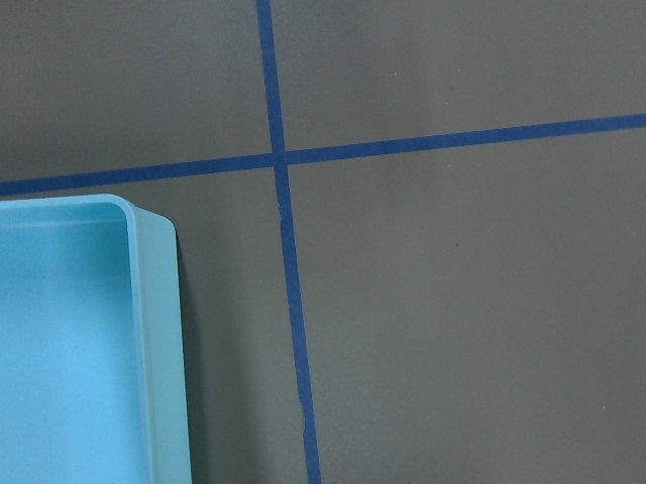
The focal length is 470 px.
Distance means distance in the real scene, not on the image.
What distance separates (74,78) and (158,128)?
7.2 centimetres

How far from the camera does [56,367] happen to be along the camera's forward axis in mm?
347

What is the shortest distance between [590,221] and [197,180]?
0.301 meters

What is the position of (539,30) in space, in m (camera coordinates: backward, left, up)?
(-0.350, -0.163, 0.158)

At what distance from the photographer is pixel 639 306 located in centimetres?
35.9

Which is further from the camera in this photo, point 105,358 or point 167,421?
point 105,358

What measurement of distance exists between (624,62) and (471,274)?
0.199m

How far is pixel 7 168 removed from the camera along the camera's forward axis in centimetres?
34.5

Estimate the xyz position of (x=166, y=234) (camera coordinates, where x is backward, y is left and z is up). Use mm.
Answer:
(-313, 106, 4)

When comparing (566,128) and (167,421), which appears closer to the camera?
(167,421)

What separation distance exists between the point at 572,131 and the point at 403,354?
0.213 meters

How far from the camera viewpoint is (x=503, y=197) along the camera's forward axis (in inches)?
13.93

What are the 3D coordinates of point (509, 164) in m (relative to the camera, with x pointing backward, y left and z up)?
(-0.353, -0.141, 0.057)

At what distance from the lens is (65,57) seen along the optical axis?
1.125ft

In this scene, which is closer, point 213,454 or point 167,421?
point 167,421

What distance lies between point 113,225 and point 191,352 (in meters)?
0.111

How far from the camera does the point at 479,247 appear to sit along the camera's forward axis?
13.97 inches

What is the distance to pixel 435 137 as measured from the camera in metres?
0.351

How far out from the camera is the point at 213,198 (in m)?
0.349

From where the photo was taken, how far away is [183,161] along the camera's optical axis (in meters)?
0.347

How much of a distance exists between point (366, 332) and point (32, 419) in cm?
25.9
